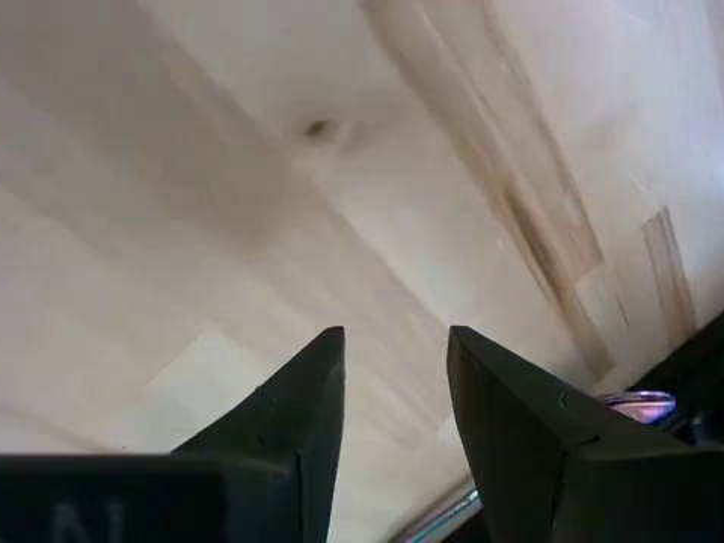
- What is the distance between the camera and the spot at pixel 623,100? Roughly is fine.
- Somewhere near 0.14 m.
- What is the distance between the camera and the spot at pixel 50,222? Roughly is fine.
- Somewhere near 0.10 m.
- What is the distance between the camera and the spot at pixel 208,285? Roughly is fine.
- Somewhere near 0.12 m.
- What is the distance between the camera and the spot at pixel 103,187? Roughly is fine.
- Somewhere near 0.10 m.
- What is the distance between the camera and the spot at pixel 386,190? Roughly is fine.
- Somewhere near 0.12 m.
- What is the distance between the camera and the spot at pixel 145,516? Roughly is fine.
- Somewhere near 0.04 m.
